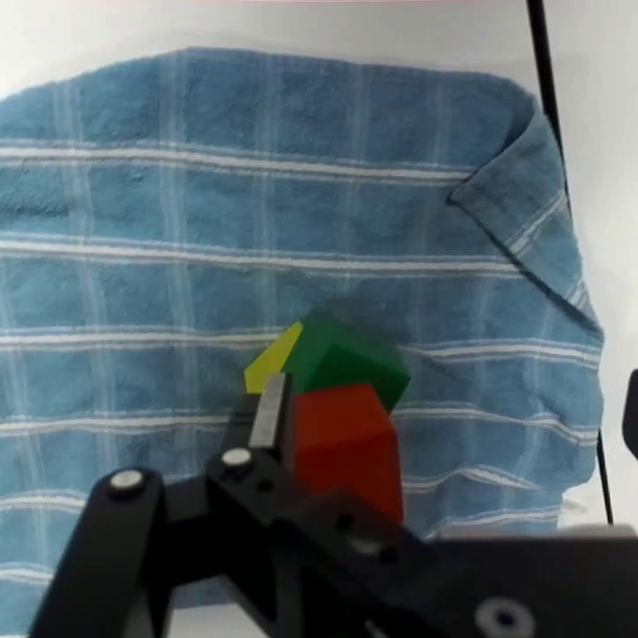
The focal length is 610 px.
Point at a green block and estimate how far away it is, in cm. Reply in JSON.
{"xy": [336, 357], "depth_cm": 31.1}
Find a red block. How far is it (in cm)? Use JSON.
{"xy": [340, 453], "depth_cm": 25.6}
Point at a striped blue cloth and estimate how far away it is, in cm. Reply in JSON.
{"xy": [49, 264], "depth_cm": 34.3}
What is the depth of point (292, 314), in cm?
38.2
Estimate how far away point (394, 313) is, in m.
0.38
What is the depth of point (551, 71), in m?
0.35
